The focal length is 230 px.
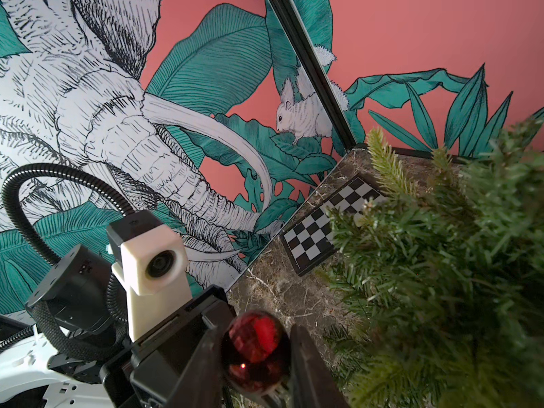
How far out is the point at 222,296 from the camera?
0.20 m

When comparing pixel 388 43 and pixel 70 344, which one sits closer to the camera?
pixel 70 344

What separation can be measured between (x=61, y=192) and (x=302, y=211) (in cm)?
62.8

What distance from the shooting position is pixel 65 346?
0.542 feet

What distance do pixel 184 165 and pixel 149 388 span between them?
0.53 m

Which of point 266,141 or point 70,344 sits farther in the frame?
point 266,141

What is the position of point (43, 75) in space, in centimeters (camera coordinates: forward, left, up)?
(40.9, 44.3, 23.1)

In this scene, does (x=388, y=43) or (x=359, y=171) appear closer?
(x=388, y=43)

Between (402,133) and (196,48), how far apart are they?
0.54 metres

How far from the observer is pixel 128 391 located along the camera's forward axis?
14.2 cm

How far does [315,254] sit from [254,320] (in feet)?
1.72

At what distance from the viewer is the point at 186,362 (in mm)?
147

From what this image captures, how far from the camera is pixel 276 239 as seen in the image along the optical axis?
726 millimetres

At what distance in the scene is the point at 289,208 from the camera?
0.80 metres

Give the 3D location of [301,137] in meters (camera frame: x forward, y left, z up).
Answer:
(0.735, -0.087, 0.193)

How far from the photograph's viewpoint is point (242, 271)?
792 mm

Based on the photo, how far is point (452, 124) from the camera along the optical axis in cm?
51.4
